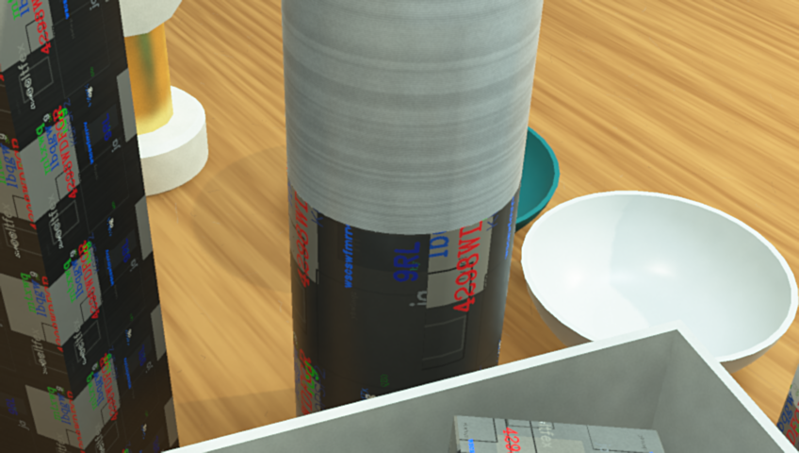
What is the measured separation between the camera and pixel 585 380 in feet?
1.220

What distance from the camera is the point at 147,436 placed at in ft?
1.441

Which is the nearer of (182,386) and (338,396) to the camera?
(338,396)

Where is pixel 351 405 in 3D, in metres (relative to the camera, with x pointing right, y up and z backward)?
(-0.016, -0.058, -0.339)

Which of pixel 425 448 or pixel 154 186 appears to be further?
pixel 154 186

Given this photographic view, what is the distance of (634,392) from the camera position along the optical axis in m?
0.387

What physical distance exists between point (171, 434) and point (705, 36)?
0.571m

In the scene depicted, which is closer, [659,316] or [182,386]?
[182,386]

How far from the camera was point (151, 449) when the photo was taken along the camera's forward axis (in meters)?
0.446

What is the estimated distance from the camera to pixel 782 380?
52.6cm

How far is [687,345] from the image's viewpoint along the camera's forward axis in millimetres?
370

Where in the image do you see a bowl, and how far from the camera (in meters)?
(658, 274), 0.578 meters

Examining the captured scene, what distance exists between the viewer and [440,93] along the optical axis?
0.324 meters

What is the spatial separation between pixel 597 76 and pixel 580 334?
34.3 cm

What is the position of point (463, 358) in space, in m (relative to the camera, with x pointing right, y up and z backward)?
(0.025, -0.051, -0.401)

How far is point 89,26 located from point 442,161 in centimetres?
12.1

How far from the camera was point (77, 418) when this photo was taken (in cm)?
38.2

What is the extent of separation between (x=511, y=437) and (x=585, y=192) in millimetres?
356
